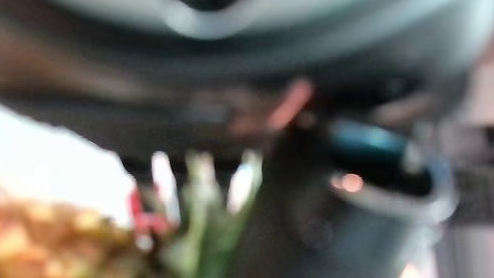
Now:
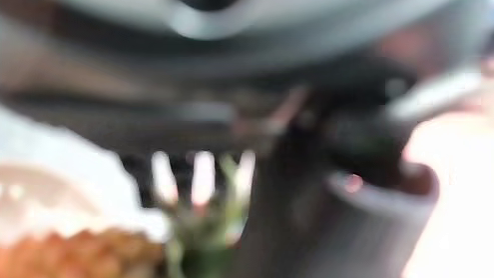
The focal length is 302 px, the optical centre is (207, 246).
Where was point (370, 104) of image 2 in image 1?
on the gripper
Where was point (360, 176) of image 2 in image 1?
on the gripper
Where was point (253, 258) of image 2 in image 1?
on the gripper
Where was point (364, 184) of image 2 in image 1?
on the gripper
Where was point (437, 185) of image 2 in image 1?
on the gripper
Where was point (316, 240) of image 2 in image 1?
on the gripper
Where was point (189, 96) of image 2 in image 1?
on the gripper
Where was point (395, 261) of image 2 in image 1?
on the gripper
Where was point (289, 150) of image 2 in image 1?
on the gripper
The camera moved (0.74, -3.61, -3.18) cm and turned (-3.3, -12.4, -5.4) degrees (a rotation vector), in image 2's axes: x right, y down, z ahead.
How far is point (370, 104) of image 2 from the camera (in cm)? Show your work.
In image 1: it moves with the camera, so can't triangulate
Depth: about 4.9 cm
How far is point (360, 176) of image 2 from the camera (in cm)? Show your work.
In image 1: it moves with the camera, so can't triangulate
Depth: about 5.5 cm
